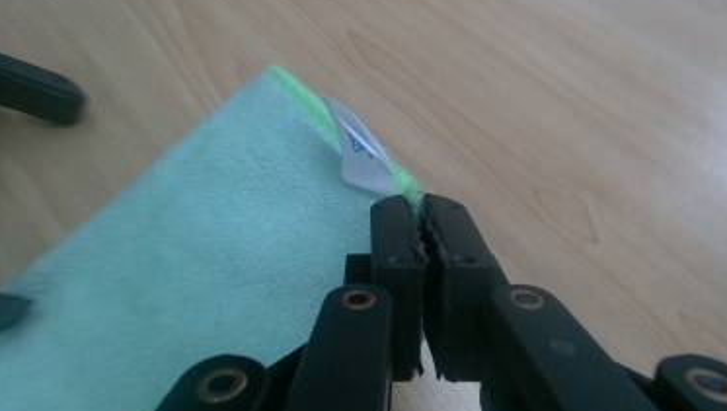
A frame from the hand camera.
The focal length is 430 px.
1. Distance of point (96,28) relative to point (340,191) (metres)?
I'd say 0.168 metres.
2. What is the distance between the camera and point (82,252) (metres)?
Approximately 0.171 metres.
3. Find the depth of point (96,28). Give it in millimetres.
It's 228 millimetres away.
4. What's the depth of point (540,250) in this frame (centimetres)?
I'd say 16.5 centimetres.
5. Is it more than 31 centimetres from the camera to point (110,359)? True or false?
false
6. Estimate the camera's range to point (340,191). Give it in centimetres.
The depth is 17.6 centimetres.
